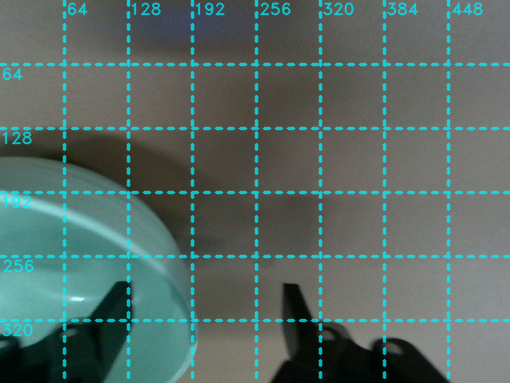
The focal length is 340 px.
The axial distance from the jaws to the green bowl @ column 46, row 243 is 0.8 centimeters.
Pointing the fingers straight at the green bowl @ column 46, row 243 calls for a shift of 8.2 centimeters to the left and 2.5 centimeters up.
